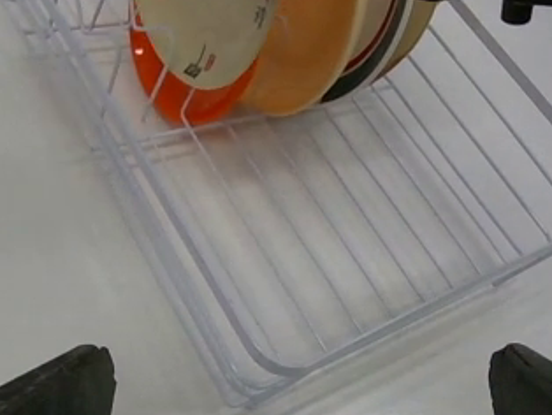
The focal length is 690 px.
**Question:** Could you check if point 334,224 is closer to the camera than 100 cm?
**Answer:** yes

